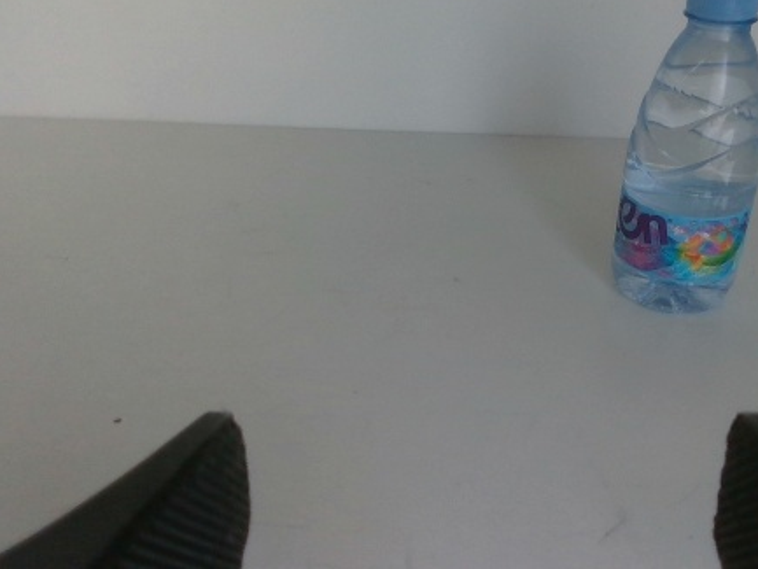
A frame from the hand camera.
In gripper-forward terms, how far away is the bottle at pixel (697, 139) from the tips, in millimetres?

Approximately 274 millimetres.

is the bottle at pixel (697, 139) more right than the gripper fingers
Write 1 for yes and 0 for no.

1

